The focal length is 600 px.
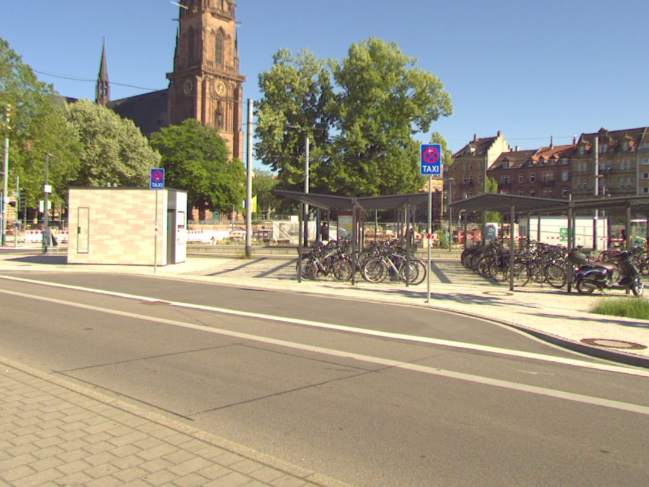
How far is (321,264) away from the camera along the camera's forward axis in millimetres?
17651

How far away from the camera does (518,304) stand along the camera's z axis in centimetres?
1328

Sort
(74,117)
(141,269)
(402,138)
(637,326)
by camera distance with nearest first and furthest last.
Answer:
(637,326) < (141,269) < (402,138) < (74,117)

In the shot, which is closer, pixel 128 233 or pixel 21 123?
pixel 128 233

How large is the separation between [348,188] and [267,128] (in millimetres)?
10098

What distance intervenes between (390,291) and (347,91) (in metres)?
50.1

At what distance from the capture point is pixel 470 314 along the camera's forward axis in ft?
35.4

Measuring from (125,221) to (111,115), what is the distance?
5619 cm

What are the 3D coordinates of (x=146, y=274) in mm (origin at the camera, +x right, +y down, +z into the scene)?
(-5798, 964, 19500)

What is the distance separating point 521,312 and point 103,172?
66.9 metres

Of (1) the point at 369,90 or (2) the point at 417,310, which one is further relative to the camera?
(1) the point at 369,90

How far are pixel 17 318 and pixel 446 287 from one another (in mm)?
11136

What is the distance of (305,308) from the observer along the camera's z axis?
458 inches

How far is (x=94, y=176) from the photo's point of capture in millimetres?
69734

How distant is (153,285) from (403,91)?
1952 inches

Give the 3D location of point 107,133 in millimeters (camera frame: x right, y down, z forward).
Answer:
(-26900, -13267, 73140)

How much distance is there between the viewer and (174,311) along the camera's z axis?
441 inches

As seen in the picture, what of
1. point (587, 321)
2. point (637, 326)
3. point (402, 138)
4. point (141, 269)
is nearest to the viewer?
point (637, 326)

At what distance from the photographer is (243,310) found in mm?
11412

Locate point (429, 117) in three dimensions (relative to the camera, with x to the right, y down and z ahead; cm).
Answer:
(1057, -1238, 5997)

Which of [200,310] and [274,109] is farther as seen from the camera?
[274,109]

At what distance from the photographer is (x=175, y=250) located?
2352 centimetres

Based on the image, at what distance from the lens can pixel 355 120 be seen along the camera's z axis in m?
58.4
